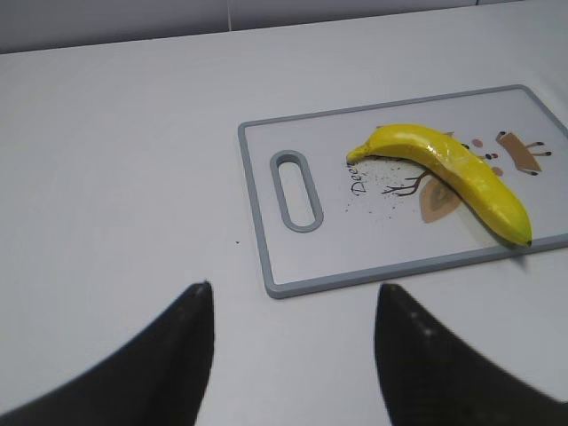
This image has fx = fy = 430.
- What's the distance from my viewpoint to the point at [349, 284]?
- 37.8 cm
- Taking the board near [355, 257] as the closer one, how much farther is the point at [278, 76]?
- 18.9 cm
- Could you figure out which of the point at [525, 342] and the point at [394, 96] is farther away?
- the point at [394, 96]
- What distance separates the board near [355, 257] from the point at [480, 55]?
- 37.6 cm
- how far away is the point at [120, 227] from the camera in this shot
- 42.8 cm
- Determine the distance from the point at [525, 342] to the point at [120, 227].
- 36.9 cm
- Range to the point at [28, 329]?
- 36.3 cm
